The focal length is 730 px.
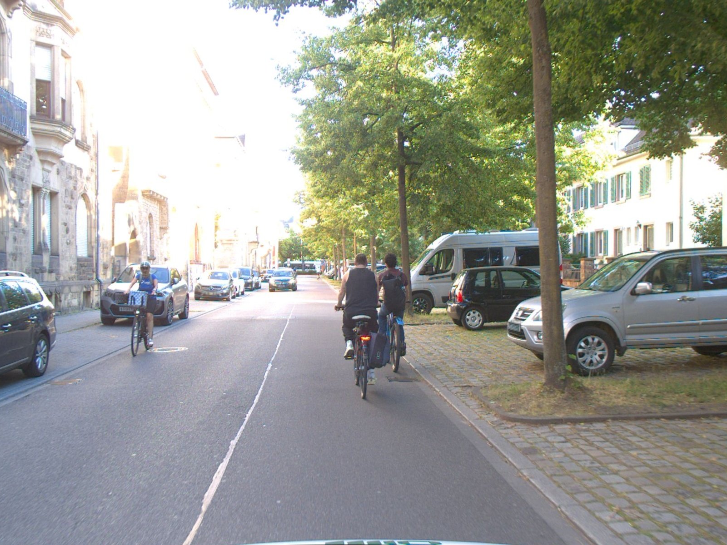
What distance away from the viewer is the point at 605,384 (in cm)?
872

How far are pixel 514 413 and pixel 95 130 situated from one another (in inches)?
893

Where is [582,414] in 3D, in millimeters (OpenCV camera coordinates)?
(2167, 1348, 7340)

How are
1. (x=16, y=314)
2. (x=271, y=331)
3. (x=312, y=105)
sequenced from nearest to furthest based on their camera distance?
(x=16, y=314)
(x=271, y=331)
(x=312, y=105)

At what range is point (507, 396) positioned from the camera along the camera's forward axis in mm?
8300

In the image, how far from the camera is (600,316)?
10.2 meters

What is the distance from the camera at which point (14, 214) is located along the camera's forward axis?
19131 millimetres

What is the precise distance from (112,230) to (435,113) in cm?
1406

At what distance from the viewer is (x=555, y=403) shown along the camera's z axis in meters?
7.76

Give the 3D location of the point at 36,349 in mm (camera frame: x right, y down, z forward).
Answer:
(-4789, 1075, 10634)

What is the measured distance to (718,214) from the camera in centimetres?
2616

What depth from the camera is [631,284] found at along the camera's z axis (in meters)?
10.4

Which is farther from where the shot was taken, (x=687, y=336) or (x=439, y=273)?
(x=439, y=273)

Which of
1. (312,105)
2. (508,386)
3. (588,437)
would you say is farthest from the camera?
(312,105)

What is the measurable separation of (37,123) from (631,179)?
28472mm

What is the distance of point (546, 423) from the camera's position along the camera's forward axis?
7304mm

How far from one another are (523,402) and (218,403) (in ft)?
11.1

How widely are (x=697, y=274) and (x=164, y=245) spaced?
32076 mm

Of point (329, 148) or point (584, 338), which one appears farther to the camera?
point (329, 148)

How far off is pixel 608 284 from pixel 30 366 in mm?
8470

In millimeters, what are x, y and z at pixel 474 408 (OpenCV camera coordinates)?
(1243, 1462, 8295)

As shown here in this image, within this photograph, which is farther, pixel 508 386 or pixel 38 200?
pixel 38 200

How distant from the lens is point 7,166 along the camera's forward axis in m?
18.7
